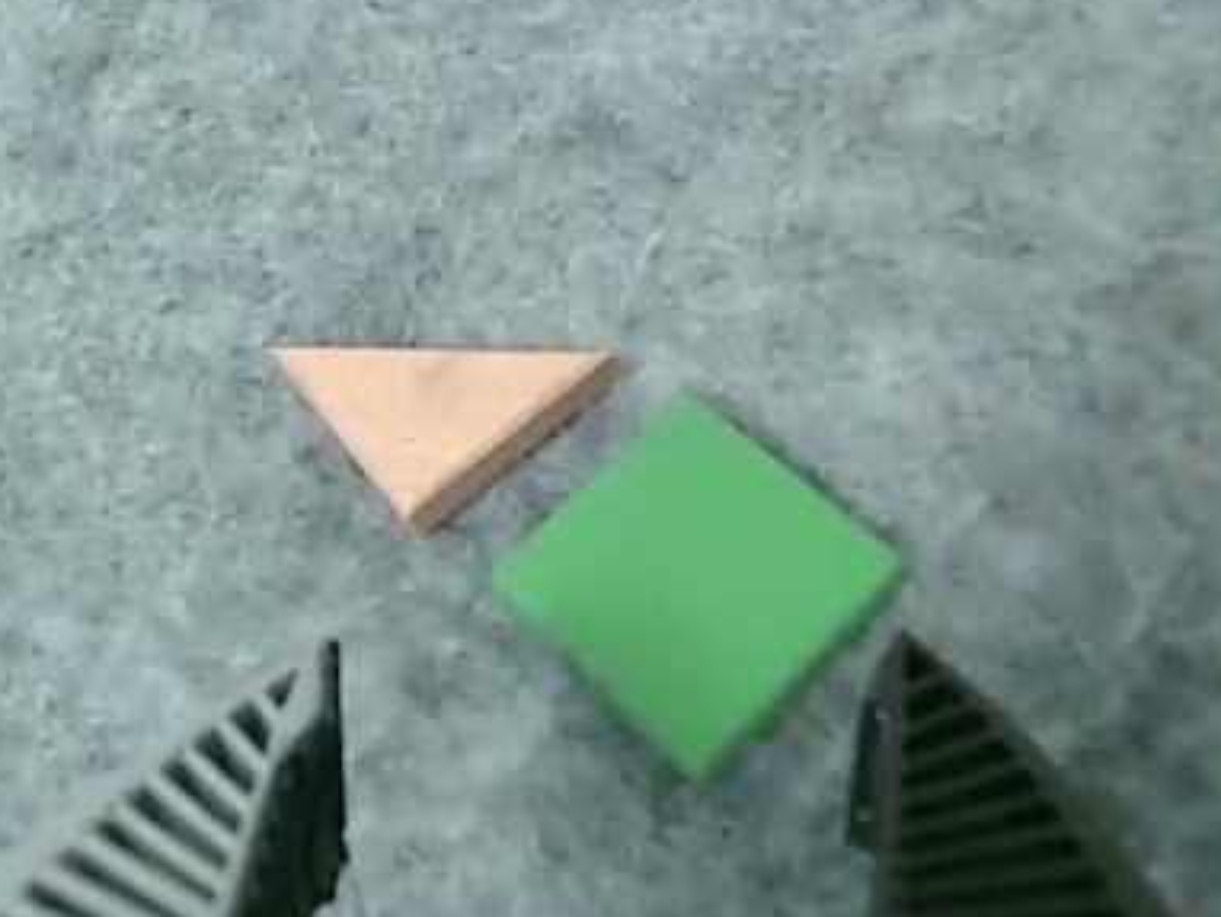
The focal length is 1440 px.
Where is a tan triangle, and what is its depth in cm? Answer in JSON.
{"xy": [436, 416], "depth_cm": 18.7}
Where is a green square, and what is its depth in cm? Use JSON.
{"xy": [701, 583], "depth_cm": 16.5}
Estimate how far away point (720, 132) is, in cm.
20.1
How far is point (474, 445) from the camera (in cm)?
18.3
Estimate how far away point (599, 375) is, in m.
0.187
